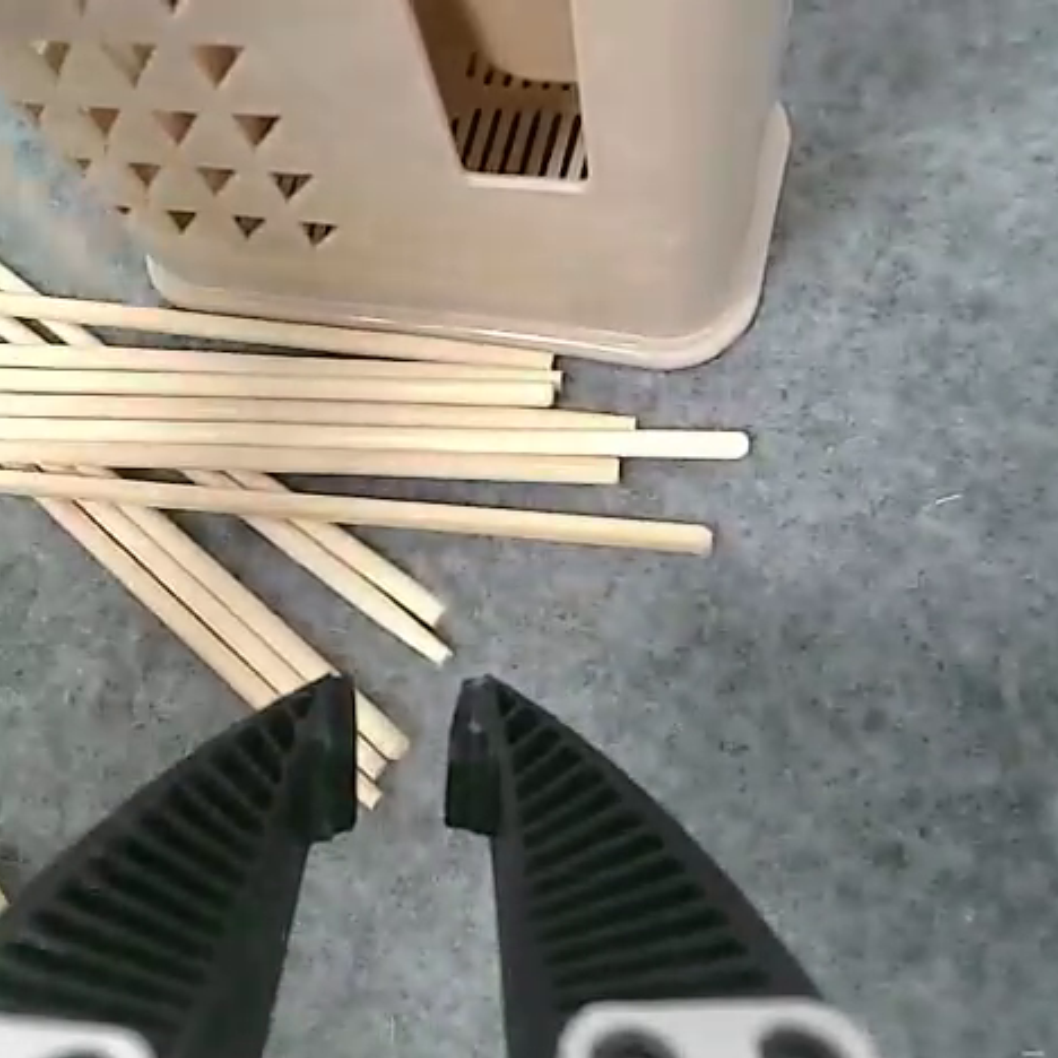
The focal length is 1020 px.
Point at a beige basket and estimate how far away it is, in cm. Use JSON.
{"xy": [525, 170], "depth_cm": 17.9}
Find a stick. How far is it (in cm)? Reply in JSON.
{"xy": [127, 491], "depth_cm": 23.4}
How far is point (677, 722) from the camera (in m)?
0.20
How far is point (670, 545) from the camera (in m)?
0.21
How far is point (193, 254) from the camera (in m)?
0.23
